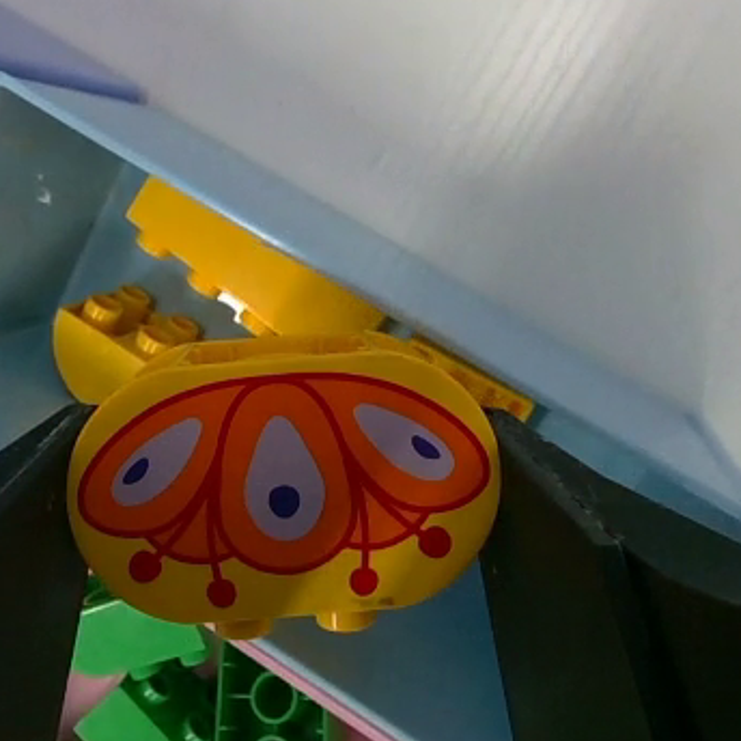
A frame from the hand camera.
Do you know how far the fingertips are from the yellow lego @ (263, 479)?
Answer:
31 millimetres
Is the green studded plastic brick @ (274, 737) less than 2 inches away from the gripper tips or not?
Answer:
no
